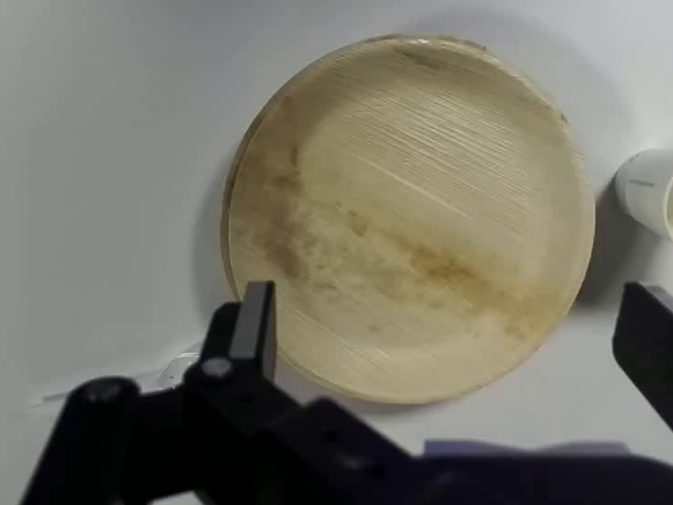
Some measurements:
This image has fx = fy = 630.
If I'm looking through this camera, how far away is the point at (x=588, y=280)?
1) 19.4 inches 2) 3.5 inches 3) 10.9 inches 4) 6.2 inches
1)

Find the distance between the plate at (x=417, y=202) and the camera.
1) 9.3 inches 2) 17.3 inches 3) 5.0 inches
2)

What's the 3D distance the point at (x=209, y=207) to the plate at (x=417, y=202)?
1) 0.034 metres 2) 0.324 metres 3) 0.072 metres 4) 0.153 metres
4)

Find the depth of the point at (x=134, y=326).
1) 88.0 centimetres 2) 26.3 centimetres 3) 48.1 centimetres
3)

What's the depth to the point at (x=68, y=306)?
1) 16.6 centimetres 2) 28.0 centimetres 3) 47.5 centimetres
3)

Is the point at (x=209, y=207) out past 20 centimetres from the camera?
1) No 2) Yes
2)

